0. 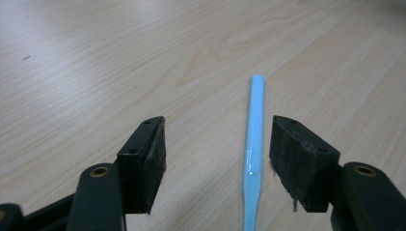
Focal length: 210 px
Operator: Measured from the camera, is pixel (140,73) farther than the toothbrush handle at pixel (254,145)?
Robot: Yes
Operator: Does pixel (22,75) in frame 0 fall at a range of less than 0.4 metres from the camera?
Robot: Yes
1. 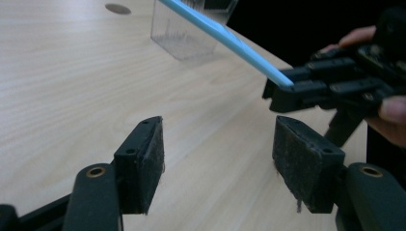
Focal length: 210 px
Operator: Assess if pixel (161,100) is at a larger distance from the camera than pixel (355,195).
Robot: Yes
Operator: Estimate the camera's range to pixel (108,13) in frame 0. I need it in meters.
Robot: About 0.287 metres
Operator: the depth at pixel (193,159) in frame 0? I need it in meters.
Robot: About 0.153 metres
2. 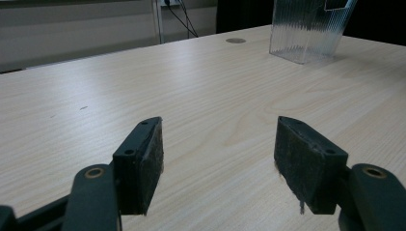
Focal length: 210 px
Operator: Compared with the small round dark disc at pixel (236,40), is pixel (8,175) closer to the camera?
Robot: Yes
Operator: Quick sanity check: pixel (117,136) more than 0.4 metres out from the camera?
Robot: No
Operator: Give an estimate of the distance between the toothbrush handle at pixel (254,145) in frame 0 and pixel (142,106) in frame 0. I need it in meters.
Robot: About 0.099 metres
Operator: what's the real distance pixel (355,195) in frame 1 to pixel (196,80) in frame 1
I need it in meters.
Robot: About 0.280 metres
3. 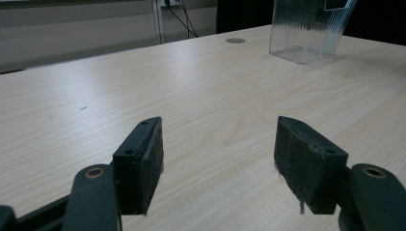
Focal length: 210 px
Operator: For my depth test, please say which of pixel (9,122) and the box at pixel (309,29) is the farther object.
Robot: The box at pixel (309,29)
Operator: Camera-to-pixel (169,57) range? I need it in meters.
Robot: About 0.398 metres
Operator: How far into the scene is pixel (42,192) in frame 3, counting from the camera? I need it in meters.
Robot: About 0.146 metres
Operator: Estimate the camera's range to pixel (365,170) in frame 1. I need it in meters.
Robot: About 0.063 metres
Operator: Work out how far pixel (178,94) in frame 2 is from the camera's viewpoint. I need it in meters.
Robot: About 0.268 metres
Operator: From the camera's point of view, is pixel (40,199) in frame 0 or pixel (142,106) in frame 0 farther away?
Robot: Pixel (142,106) in frame 0
